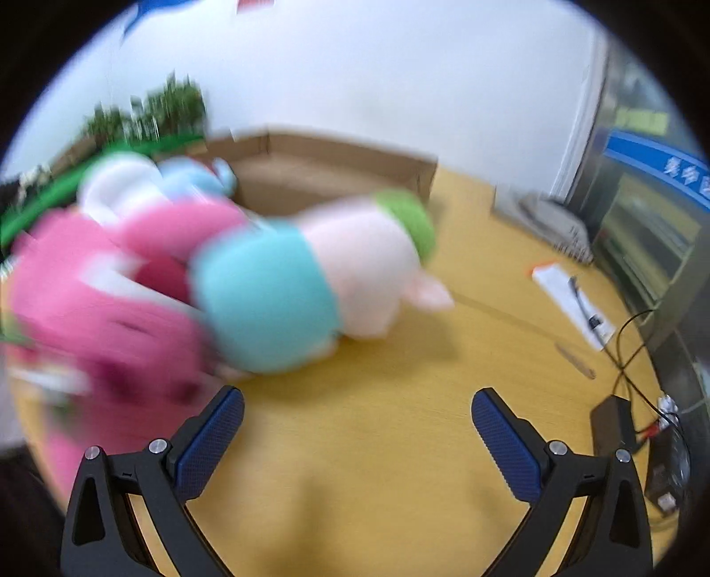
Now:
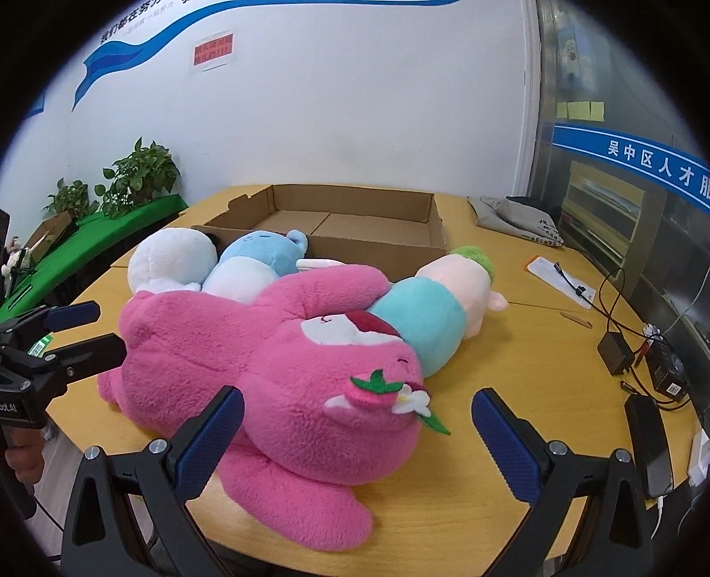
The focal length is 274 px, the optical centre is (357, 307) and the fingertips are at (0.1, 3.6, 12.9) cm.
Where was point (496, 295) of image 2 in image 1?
[431, 283]
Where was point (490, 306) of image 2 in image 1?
[412, 296]
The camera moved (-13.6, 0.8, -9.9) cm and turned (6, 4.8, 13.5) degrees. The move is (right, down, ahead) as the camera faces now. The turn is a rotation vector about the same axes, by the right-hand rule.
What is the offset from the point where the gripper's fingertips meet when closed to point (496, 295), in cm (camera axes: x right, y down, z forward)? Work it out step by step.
Same point in image 1: (431, 283)
Lens distortion: too large to triangulate
Depth: about 31.9 cm
Right of the camera: about 18.0 cm
Down from the camera: about -1.5 cm
Offset = (right, down, depth) - fingertips = (18.0, -1.5, 31.9) - (0.1, 3.6, 12.9) = (17.9, -5.1, 19.0) cm
Would closing now pinch that exact spot? no
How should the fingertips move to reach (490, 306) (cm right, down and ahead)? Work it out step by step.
Same point in image 1: (412, 296)
Lens distortion: too large to triangulate
Depth: about 31.3 cm
Right of the camera: about 16.7 cm
Down from the camera: about -0.1 cm
Offset = (right, down, depth) - fingertips = (16.7, -0.1, 31.3) - (0.1, 3.6, 12.9) = (16.6, -3.7, 18.4) cm
Would closing now pinch that exact spot? no
